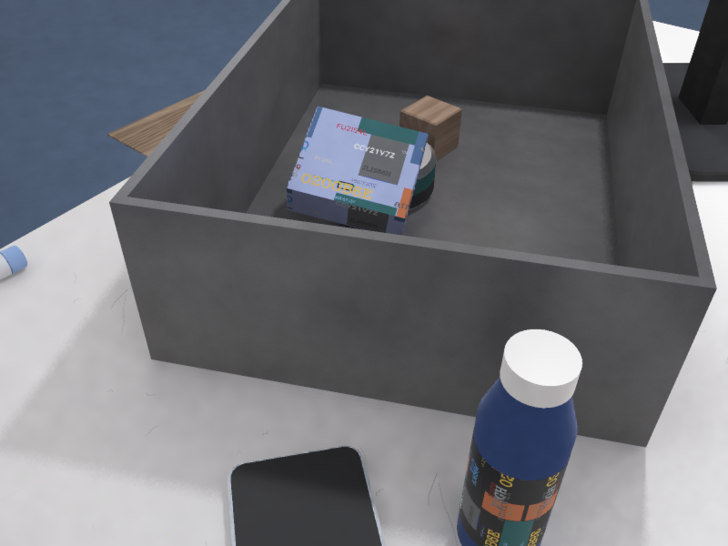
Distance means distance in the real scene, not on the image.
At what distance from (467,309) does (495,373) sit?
48mm

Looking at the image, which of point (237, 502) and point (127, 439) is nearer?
point (237, 502)

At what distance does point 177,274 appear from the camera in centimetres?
39.4

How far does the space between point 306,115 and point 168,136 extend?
0.281 metres

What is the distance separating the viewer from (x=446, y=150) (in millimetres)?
631

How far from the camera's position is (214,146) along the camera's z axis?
0.481 metres

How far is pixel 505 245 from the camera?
1.759 ft

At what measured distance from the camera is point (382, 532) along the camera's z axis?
362 millimetres

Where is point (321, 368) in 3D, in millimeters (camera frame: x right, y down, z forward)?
(-25, 56, 419)

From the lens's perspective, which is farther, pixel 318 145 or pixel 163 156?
pixel 318 145

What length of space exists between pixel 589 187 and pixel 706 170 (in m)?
0.104

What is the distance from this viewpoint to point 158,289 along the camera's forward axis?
0.406 meters

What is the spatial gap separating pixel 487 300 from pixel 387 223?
15.9 centimetres

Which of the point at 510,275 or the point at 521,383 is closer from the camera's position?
the point at 521,383

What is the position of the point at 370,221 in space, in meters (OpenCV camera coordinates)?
(0.005, -0.037, 0.506)

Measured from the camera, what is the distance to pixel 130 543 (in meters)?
0.356

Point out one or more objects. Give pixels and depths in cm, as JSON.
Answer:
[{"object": "bottle", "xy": [520, 443], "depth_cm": 28.7}, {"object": "cube", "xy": [434, 123], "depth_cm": 59.9}, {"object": "box", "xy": [357, 172], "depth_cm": 50.7}]

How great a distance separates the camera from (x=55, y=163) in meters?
2.131
